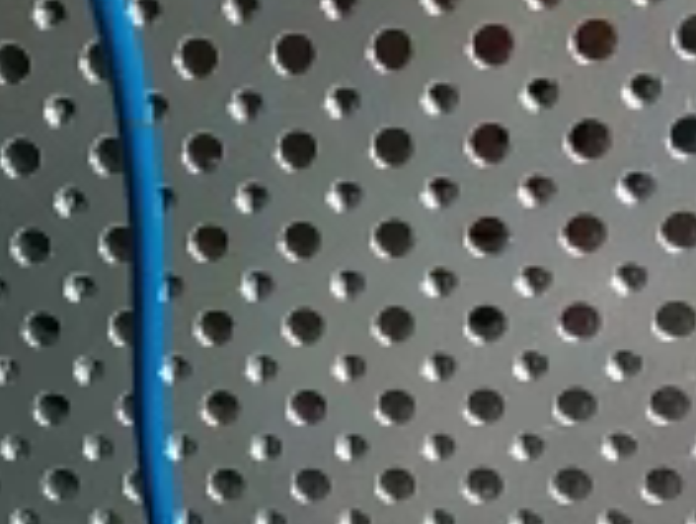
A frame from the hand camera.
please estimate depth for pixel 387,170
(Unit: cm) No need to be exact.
Pixel 387,170 sits about 32 cm away.
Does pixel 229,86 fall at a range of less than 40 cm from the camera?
Yes
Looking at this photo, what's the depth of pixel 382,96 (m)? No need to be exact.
Around 0.31 m.
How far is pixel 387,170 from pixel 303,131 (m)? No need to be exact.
About 0.02 m, straight-line.
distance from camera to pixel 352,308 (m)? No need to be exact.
About 0.33 m from the camera.
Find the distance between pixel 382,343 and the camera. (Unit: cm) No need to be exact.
It's roughly 33 cm from the lens.
